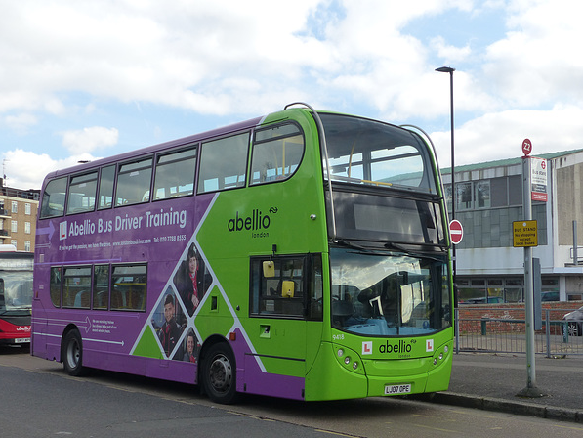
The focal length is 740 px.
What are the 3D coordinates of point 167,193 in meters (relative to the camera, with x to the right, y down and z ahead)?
(-2.17, -0.45, 13.06)

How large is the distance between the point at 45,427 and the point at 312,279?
3833mm

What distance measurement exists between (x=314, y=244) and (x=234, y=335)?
2.24 m

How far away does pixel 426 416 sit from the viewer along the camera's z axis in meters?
10.4

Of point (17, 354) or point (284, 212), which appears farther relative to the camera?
point (17, 354)

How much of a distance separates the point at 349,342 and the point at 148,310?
4823 millimetres

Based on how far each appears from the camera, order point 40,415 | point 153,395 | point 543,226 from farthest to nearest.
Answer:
point 543,226
point 153,395
point 40,415

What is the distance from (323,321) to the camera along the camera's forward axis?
381 inches

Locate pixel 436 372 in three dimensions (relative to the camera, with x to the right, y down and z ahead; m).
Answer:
(2.08, 2.20, 10.67)

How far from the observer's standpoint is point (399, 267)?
1044 centimetres

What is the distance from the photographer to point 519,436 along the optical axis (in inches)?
351

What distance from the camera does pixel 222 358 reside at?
1145 centimetres

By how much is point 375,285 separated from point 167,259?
169 inches

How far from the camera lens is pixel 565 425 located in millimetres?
9773

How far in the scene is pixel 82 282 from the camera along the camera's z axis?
50.1 feet

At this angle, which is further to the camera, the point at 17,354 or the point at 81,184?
the point at 17,354

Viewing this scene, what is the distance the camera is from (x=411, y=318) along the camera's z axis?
34.3ft

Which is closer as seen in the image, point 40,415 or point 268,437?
point 268,437

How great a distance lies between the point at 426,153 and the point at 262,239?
2.92m

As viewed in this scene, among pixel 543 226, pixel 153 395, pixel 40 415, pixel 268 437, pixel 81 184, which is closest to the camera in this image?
pixel 268 437

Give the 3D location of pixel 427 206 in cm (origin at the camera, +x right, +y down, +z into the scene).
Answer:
(202, -18, 1103)

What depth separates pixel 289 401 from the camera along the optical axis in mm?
11821

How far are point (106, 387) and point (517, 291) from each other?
3851 cm
